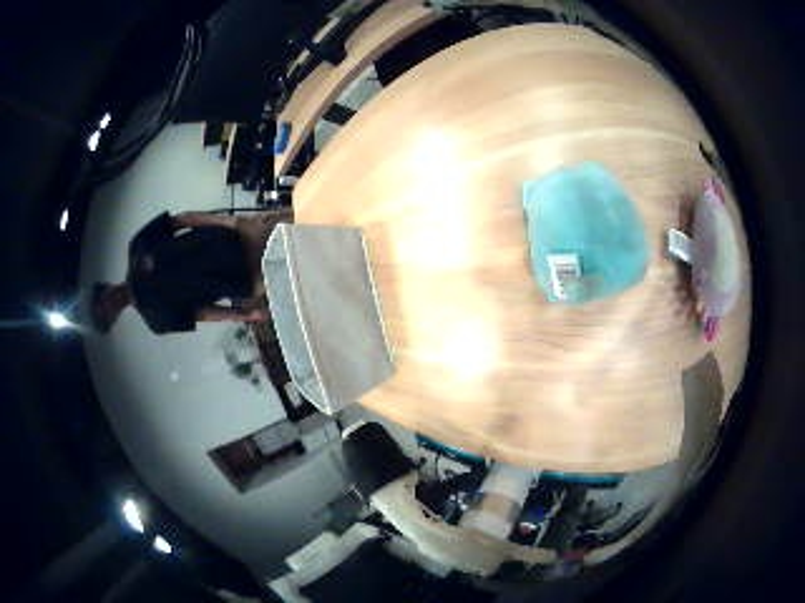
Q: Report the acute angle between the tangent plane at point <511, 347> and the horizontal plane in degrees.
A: 0
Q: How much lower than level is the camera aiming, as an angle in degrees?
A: 47
